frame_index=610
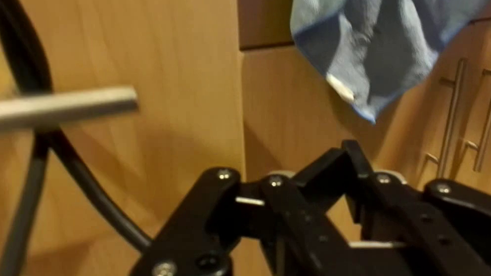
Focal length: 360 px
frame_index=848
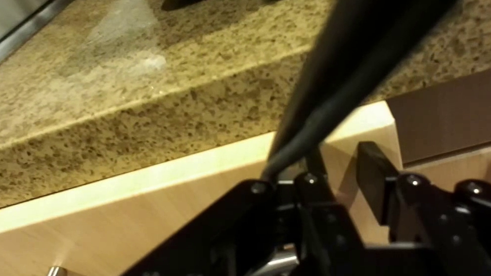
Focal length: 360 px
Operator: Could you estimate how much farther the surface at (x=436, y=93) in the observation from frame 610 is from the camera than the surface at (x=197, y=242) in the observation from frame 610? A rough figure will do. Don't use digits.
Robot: Forty-one centimetres.
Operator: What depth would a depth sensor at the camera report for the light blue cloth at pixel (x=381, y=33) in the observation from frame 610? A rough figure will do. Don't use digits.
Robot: Thirty-nine centimetres.
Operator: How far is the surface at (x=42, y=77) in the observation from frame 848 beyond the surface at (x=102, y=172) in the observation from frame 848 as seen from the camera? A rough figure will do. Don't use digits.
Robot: Five centimetres.
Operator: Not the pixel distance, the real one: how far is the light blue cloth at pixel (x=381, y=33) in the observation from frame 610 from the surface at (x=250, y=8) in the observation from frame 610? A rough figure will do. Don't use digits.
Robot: Fifteen centimetres.
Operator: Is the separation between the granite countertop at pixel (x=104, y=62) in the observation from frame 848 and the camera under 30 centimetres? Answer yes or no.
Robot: Yes.
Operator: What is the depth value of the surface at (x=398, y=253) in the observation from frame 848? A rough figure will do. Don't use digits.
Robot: Nine centimetres.
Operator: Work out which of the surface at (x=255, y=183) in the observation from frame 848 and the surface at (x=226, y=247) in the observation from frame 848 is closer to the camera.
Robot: The surface at (x=226, y=247) in the observation from frame 848.
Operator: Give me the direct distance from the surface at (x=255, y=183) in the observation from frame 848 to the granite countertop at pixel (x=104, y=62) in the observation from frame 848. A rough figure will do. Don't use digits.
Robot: Sixteen centimetres.
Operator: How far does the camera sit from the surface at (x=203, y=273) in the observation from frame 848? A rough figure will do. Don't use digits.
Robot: Nine centimetres.
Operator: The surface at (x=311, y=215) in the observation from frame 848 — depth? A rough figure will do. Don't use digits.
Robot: Ten centimetres.
